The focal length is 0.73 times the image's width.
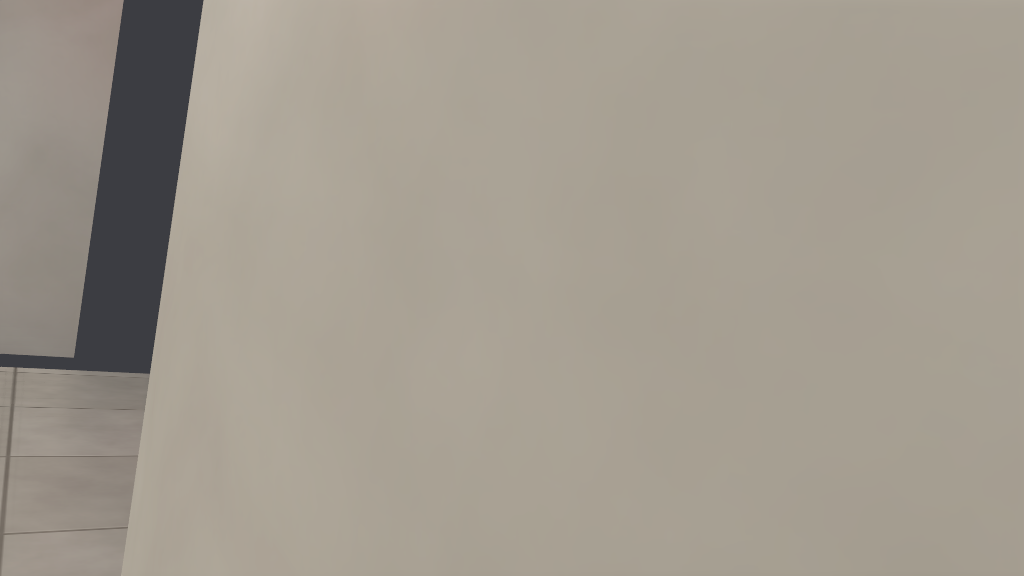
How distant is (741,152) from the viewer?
11.2 centimetres

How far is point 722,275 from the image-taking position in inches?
4.42

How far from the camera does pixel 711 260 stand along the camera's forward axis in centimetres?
11.4

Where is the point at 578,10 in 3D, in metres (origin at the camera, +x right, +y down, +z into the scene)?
(0.013, -0.055, 0.151)

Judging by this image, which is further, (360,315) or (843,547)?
(360,315)

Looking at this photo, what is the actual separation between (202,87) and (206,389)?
0.723 ft

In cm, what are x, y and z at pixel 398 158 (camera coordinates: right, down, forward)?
(-3.3, -3.7, 21.7)

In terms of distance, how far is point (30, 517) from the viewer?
0.957m

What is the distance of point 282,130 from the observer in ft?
1.064

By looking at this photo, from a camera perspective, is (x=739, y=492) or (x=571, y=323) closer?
(x=739, y=492)

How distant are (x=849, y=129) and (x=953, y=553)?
0.169ft

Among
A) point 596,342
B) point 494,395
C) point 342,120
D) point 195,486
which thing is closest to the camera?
point 596,342

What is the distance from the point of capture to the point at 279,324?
0.296 m

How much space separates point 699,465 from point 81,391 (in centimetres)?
175.2

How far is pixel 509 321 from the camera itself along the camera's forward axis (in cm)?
15.9

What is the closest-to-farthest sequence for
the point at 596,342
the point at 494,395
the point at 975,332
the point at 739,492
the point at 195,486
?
the point at 975,332, the point at 739,492, the point at 596,342, the point at 494,395, the point at 195,486

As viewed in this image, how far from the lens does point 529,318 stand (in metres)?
0.153

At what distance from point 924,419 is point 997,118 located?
0.034 metres

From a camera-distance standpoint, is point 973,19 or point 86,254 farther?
point 86,254

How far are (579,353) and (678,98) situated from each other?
0.156ft

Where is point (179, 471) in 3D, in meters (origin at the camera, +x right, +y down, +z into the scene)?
(-0.185, 0.102, 0.423)

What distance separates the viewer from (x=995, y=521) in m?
0.078

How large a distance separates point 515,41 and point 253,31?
271mm
